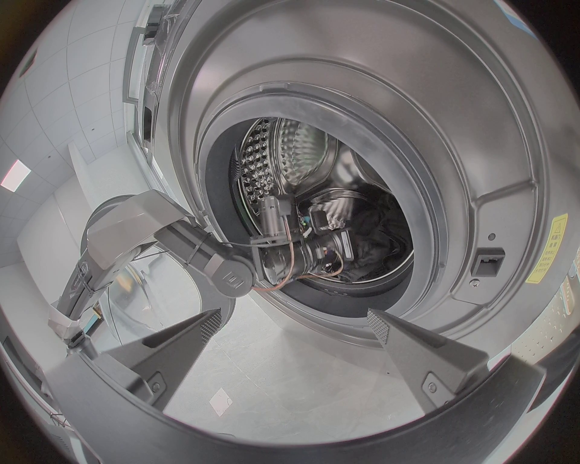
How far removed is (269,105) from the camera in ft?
0.275

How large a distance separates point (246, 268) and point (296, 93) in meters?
0.190

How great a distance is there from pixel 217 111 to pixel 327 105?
10.3 cm

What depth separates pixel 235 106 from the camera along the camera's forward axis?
97 millimetres

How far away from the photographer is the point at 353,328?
8.70 inches

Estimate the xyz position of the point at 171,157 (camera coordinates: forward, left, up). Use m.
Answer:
(0.214, 0.205, 0.128)

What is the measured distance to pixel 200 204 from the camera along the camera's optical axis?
27.4 cm

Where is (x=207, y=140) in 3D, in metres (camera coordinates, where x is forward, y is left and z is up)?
(0.139, 0.087, 0.096)

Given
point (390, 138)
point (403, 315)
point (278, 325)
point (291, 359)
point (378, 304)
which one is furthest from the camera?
point (278, 325)

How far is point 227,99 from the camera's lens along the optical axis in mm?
99

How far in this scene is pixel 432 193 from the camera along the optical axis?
0.065m

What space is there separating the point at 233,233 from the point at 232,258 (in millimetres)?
111

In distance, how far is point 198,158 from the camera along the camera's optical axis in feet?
0.555

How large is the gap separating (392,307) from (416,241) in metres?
0.095

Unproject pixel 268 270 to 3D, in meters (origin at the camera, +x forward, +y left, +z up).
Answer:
(0.211, 0.030, -0.053)

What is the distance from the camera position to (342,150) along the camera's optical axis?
33.1cm

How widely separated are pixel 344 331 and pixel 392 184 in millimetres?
275

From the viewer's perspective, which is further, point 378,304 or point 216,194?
point 216,194

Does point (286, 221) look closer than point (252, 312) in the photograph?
Yes

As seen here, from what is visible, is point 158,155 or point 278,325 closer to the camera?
point 158,155

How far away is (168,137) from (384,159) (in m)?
0.280

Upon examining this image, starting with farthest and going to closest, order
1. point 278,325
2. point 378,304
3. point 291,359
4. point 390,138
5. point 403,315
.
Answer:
point 278,325
point 291,359
point 378,304
point 403,315
point 390,138

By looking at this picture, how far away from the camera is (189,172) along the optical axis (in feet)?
0.720
